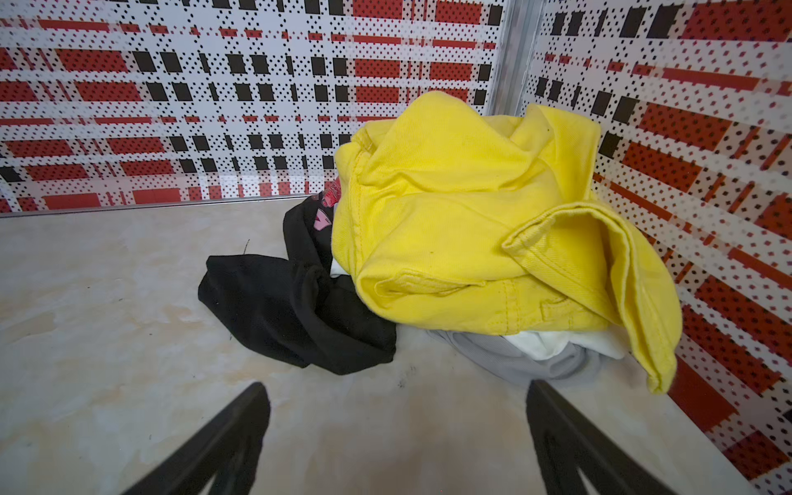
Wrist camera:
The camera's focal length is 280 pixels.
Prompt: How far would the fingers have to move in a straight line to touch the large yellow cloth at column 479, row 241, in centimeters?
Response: Roughly 12.7 cm.

